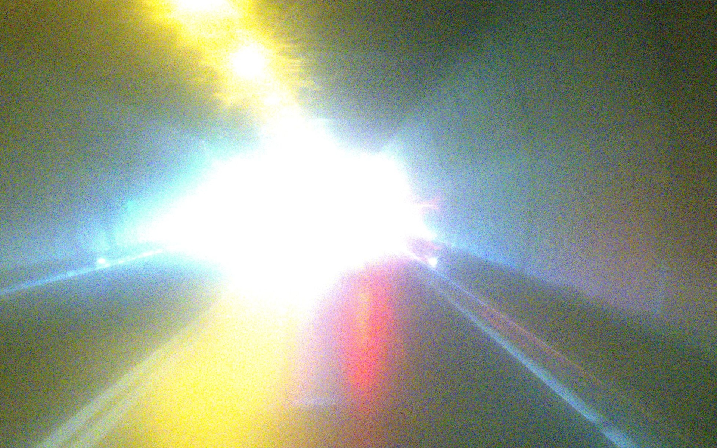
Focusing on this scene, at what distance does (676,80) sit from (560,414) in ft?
18.2

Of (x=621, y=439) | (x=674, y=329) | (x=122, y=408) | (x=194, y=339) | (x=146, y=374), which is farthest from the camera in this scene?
(x=194, y=339)

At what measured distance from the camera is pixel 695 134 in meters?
12.9

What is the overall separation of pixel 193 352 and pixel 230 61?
65.6 ft

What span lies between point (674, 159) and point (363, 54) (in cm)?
1914

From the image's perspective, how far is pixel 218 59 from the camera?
3196cm

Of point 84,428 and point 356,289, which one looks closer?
point 84,428

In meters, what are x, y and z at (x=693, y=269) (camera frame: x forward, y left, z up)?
(12.73, -3.35, -0.50)

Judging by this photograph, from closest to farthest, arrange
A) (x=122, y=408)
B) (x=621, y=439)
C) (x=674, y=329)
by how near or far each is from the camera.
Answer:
(x=621, y=439) < (x=122, y=408) < (x=674, y=329)

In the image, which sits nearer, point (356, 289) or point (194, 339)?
point (194, 339)

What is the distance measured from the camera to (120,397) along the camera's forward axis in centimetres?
1012

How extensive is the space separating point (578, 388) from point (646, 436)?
234 cm

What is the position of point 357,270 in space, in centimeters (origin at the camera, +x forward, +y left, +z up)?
(2543, -3, -101)

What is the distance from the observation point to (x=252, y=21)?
24.7 metres

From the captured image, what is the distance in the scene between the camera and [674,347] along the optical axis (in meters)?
12.0

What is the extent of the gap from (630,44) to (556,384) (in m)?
6.22

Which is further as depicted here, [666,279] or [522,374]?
[666,279]

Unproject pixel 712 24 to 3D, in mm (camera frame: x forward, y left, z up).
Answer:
(11999, -3342, 1818)

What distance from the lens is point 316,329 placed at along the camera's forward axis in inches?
998

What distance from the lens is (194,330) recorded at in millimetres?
15130

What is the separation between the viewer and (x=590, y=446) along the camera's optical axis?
7.85m

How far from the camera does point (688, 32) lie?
12.7m

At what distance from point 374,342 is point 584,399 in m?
16.0
